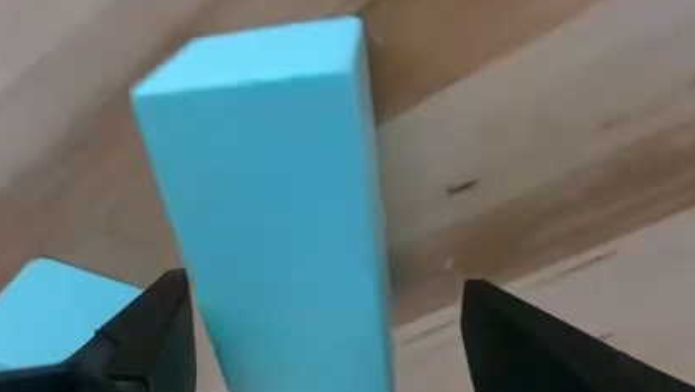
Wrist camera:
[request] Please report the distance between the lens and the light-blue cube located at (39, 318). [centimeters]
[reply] The light-blue cube located at (39, 318) sits about 10.4 cm away.
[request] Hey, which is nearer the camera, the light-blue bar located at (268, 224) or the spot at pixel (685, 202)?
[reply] It looks like the light-blue bar located at (268, 224) is nearer.
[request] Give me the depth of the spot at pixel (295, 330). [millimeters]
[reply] It's roughly 84 mm from the lens.
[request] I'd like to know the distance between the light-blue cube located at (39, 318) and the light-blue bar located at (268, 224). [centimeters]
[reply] 6.0 cm
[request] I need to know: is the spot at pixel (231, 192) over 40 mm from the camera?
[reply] yes
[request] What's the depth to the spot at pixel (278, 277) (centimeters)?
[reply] Roughly 8.0 cm from the viewpoint.
